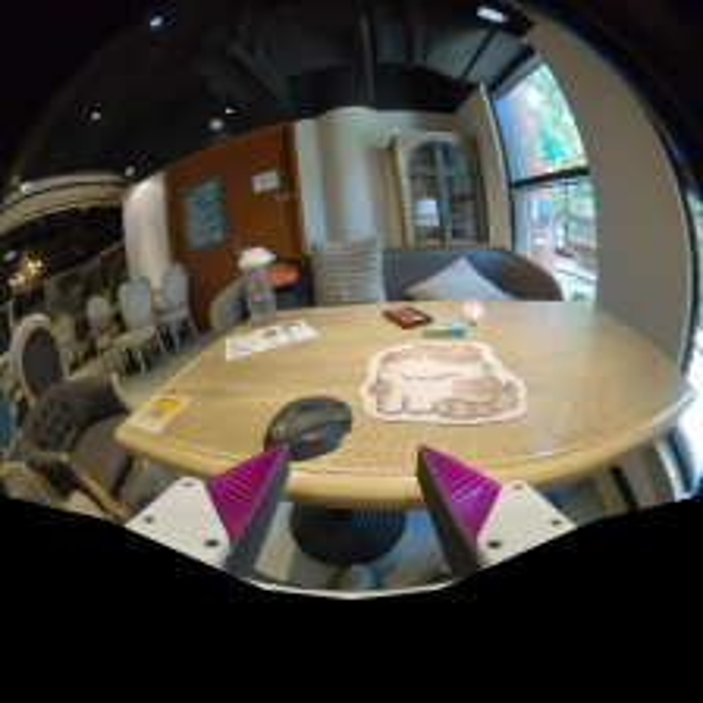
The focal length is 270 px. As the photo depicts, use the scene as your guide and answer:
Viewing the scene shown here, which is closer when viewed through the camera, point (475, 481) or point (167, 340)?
point (475, 481)

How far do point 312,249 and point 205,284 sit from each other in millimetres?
2244

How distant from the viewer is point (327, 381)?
0.442 m

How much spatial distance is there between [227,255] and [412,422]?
3.313 m

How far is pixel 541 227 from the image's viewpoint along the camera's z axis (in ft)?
5.215

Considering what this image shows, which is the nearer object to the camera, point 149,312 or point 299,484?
point 299,484

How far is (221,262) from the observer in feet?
9.805

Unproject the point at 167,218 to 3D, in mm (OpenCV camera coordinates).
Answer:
(-2341, -1683, 2580)

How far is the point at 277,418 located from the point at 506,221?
2.424 metres

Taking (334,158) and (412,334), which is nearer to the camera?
(412,334)

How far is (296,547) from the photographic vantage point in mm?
783

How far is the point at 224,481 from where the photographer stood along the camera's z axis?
4.10 inches

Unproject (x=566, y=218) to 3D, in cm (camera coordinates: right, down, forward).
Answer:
(145.3, -89.7, 123.8)

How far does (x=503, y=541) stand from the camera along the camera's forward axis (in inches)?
2.37

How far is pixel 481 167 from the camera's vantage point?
1976 mm

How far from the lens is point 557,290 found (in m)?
1.082

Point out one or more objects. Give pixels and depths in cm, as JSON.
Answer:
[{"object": "dark rounded mouse", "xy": [309, 418], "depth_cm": 30.1}, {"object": "dark red box", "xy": [409, 315], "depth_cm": 65.3}, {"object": "yellow card", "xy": [152, 412], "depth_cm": 38.5}, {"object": "pale mouse mat", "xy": [434, 384], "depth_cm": 39.2}, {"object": "round wooden table", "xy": [566, 393], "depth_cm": 31.0}]

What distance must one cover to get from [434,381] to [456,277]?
1251 mm
